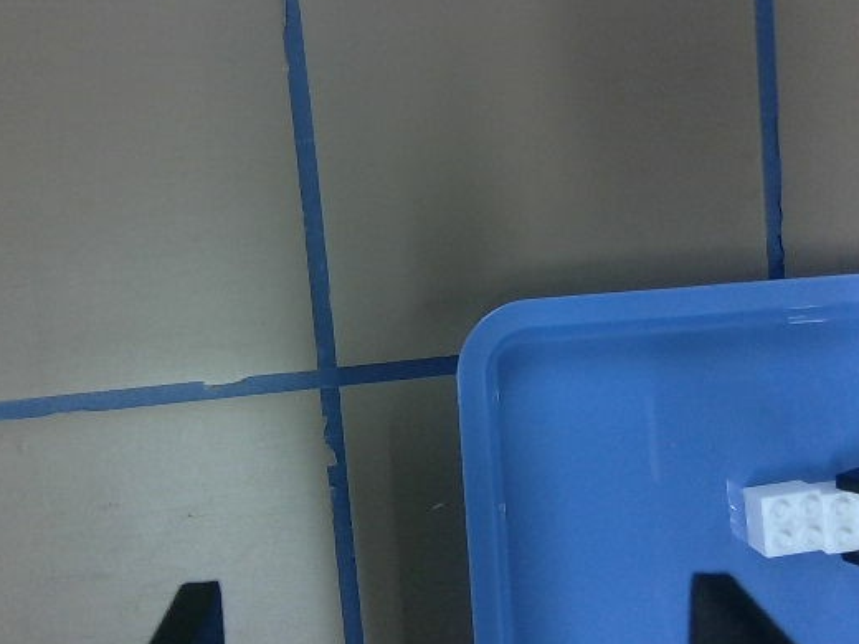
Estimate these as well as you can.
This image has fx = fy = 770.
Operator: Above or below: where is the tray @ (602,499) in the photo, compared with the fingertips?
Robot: above
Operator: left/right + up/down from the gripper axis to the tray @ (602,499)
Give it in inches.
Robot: right 3.8, down 2.6
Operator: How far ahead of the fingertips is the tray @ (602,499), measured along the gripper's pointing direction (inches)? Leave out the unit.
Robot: 9.5
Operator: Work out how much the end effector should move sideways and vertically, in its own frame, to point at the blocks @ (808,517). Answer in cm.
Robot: right 19.9, down 6.9
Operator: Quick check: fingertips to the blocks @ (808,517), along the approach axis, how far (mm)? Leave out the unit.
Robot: 225
